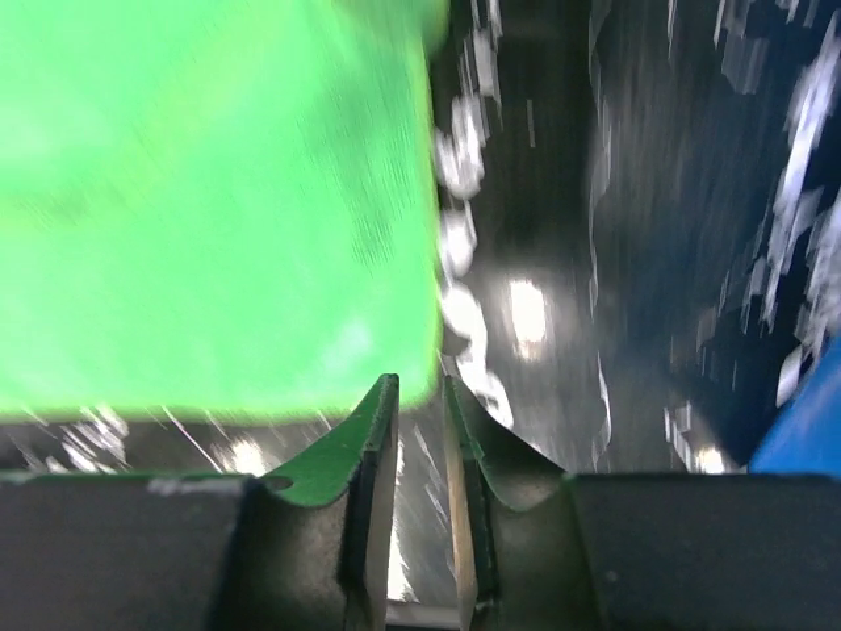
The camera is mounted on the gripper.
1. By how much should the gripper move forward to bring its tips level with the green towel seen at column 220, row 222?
0.075 meters
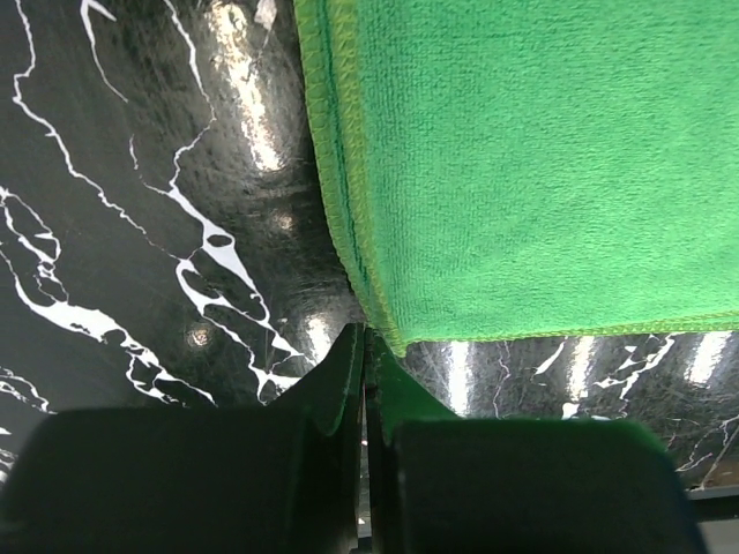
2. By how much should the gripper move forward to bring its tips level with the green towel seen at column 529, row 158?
0.021 meters
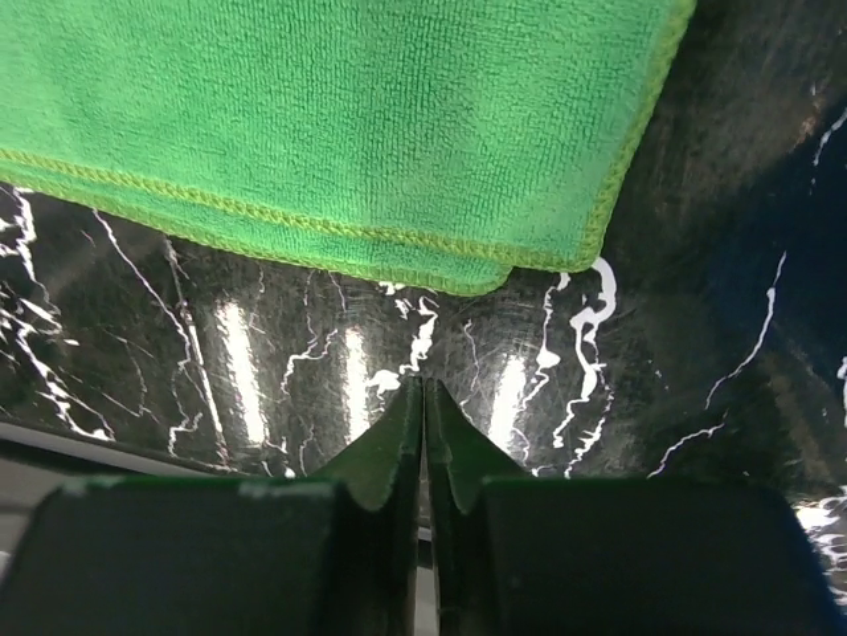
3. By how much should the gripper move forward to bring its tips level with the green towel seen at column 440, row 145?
0.031 meters
